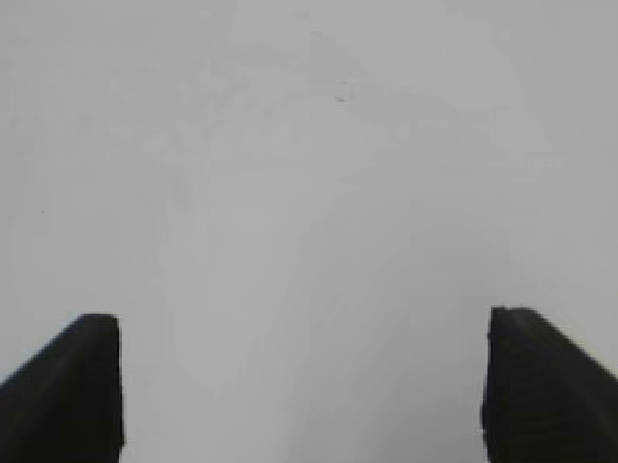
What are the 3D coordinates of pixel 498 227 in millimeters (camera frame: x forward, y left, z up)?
(421, -104, 2)

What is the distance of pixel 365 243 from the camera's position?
0.417 meters

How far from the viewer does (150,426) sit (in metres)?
0.362

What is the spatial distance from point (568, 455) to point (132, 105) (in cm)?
42.6

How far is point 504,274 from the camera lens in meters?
0.404

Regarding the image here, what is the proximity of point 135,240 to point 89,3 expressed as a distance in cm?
20.7

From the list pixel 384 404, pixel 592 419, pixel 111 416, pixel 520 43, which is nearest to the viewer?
pixel 592 419

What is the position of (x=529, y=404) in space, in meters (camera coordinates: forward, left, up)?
(0.102, -0.029, -0.023)

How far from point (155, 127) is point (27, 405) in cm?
39.2

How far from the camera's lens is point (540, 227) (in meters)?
0.420

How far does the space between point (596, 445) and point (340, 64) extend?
43.4 centimetres

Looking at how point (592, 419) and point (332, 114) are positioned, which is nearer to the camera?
point (592, 419)

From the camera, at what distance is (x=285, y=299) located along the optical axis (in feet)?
1.307

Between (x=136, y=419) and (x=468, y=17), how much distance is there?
1.108 feet

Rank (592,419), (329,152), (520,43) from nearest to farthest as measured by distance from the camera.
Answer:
(592,419)
(329,152)
(520,43)

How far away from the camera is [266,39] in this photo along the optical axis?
0.510 m

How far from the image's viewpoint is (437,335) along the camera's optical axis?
0.385 metres

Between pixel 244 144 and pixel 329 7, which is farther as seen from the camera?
pixel 329 7

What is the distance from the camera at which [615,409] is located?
8.8 cm

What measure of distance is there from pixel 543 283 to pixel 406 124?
12.9 centimetres

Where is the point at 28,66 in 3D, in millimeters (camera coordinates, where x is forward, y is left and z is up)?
(499, 182, 107)

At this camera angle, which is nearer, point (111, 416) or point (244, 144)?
point (111, 416)

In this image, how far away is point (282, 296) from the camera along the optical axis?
1.311ft
